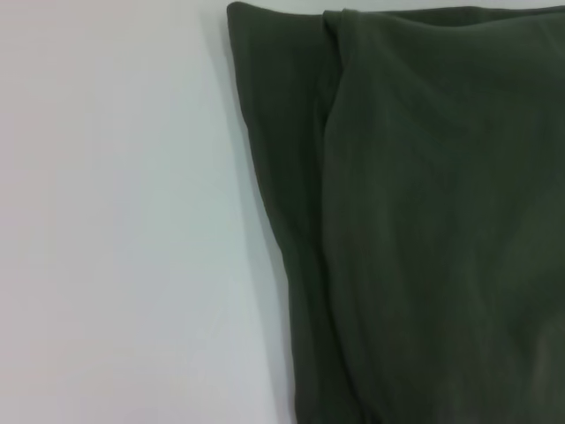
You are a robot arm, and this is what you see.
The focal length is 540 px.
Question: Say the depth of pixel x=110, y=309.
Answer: Roughly 8.3 inches

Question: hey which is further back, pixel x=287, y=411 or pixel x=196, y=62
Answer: Pixel x=196, y=62

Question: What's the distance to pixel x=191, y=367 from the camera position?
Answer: Roughly 8.2 inches

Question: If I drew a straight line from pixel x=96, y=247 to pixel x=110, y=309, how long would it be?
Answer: Roughly 1.0 inches

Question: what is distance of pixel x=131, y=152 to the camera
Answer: Roughly 9.3 inches

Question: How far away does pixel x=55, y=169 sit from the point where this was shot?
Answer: Roughly 8.9 inches

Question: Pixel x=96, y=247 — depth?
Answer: Roughly 8.6 inches

